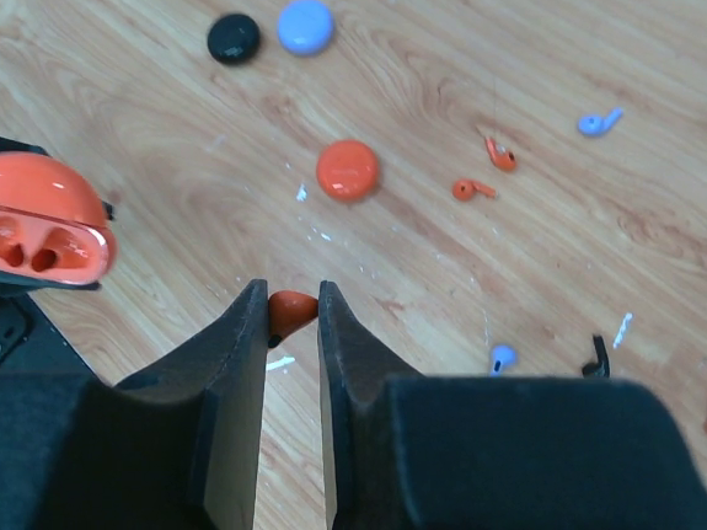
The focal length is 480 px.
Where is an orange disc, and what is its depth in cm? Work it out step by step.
Location: (348, 170)
Endpoints: (347, 139), (347, 203)
Size in the image = 203 − 139 = 64 px
Physical size ≈ 5.1 cm
Distance from the camera = focal length × physical size / size in the image = 480 × 5.1 / 64 = 38.2 cm
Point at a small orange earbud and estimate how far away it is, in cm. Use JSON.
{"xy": [290, 309], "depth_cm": 14.5}
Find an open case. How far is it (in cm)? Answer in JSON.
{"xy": [30, 235], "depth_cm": 15.1}
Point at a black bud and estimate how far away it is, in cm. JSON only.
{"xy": [600, 359], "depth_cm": 31.8}
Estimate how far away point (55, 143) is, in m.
0.457
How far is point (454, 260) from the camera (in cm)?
36.0
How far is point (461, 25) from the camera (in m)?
0.402
